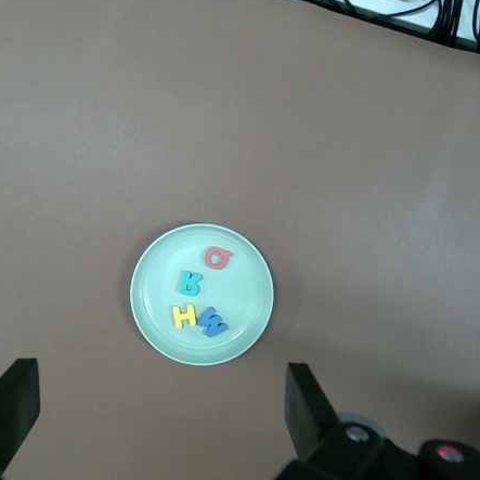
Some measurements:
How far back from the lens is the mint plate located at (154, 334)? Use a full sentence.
The camera is separated from the mint plate located at (154, 334) by 59.7 cm.
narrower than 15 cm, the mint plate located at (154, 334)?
no
